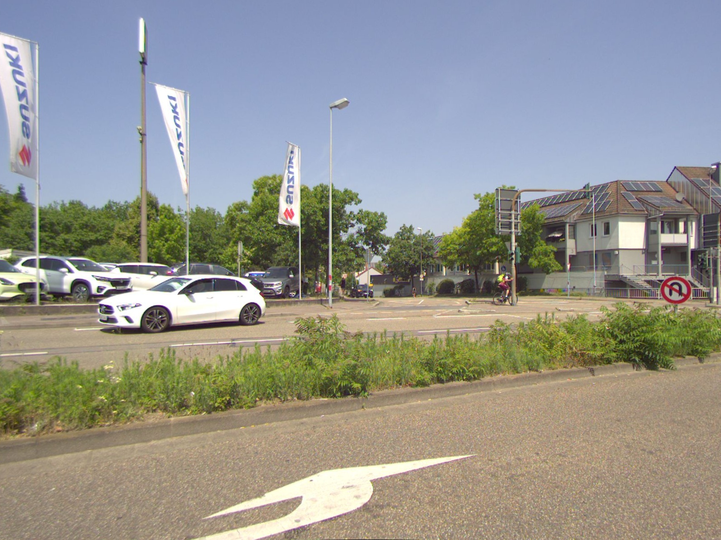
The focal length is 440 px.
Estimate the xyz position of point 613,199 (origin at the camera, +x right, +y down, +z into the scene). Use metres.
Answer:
(25.14, -6.72, 43.47)

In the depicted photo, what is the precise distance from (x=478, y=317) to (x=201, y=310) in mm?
9132

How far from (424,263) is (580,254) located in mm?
26880

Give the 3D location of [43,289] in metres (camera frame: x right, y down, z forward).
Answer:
(-10.69, 0.62, 15.25)

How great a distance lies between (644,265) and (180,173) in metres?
43.3

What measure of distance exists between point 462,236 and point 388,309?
3639cm

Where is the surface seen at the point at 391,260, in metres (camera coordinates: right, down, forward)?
(5.01, -1.39, 70.62)

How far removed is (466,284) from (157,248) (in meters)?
38.1

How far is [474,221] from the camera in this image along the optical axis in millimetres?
48077

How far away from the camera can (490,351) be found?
245 inches

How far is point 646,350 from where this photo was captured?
7.54m

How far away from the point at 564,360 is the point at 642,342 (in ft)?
5.83

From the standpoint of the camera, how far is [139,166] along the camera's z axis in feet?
76.6

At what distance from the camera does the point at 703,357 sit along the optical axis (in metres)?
8.61

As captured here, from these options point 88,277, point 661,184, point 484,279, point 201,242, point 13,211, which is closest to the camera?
point 88,277

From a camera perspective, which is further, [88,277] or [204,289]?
[88,277]

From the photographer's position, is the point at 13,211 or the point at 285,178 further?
the point at 13,211

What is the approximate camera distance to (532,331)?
7926 mm

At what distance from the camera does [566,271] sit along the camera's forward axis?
46067 millimetres

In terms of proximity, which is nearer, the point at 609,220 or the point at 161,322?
the point at 161,322

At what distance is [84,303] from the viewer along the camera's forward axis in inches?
571

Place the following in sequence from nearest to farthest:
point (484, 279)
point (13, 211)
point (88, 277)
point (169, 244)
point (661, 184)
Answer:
point (88, 277), point (169, 244), point (661, 184), point (484, 279), point (13, 211)

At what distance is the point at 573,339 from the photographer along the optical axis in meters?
7.36
